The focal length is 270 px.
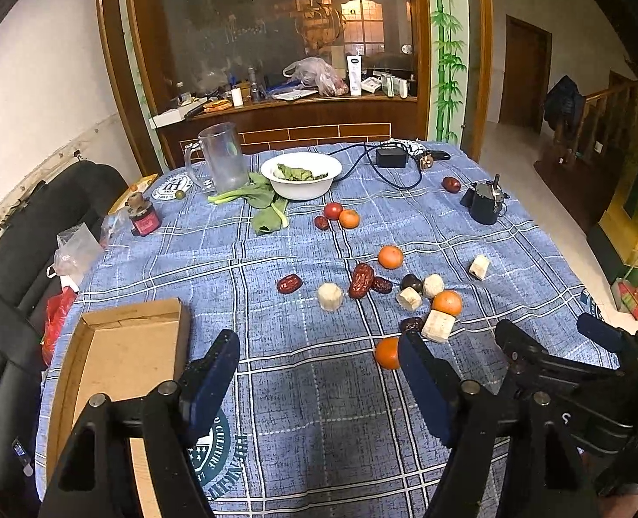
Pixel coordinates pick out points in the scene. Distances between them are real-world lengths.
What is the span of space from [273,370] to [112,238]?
49.6 cm

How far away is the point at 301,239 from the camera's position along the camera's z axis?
1.341ft

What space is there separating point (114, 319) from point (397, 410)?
0.387 m

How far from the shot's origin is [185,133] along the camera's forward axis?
1.044 m

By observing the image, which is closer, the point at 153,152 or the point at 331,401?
the point at 331,401

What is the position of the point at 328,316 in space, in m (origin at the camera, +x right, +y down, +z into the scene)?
(0.012, 0.069, 0.312)

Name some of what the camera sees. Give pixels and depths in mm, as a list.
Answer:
- open brown cardboard tray (121, 352): 278 mm
- round orange mandarin (386, 352): 247 mm
- pale cut cylinder chunk (438, 326): 255 mm

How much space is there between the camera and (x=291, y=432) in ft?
0.702

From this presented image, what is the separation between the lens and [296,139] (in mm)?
981

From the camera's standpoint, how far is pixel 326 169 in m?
0.506

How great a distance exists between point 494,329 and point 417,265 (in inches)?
5.46

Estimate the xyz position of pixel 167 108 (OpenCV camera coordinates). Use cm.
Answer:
(-76.6, -76.6, 103.0)

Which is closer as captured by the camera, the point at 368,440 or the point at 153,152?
the point at 368,440

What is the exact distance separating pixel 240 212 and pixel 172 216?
0.574 feet

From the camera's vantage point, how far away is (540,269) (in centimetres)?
31.1

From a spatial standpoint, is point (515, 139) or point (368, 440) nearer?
point (368, 440)

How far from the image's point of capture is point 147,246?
0.425m

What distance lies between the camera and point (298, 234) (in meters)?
0.421
